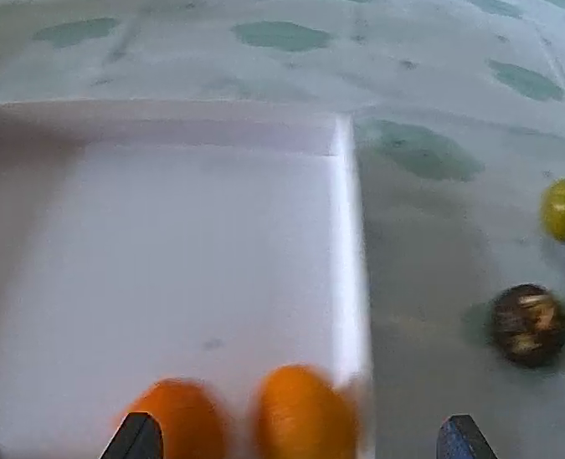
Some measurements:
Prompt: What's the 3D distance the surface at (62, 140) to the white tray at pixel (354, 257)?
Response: ~17.9 centimetres

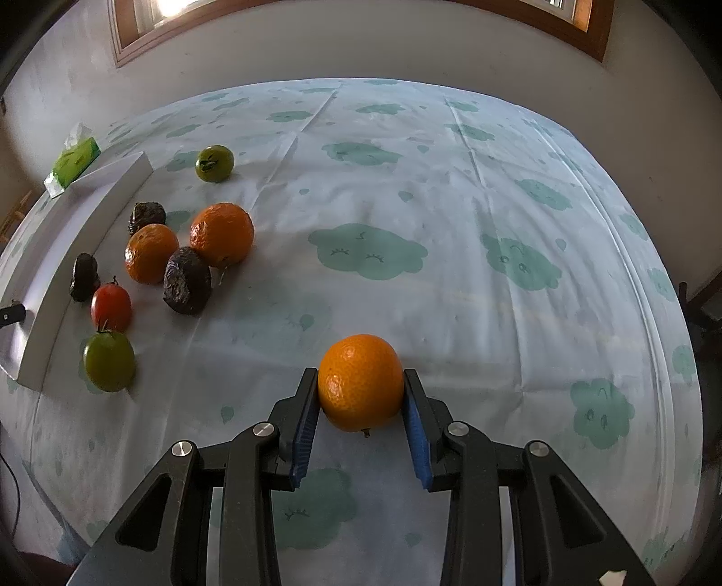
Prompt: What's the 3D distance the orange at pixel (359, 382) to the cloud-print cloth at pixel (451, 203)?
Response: ~16.3 centimetres

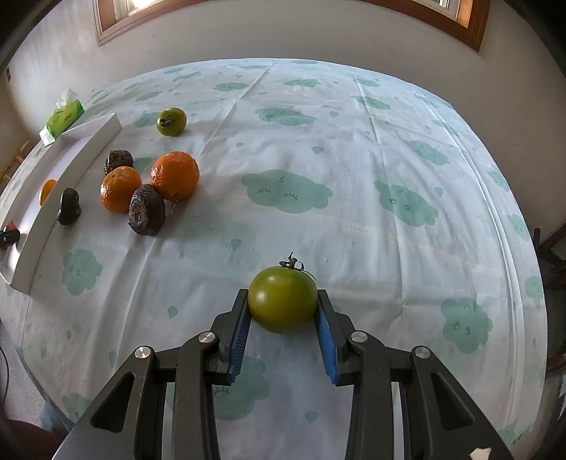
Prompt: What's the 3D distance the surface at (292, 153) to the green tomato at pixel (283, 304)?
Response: ~14.9 centimetres

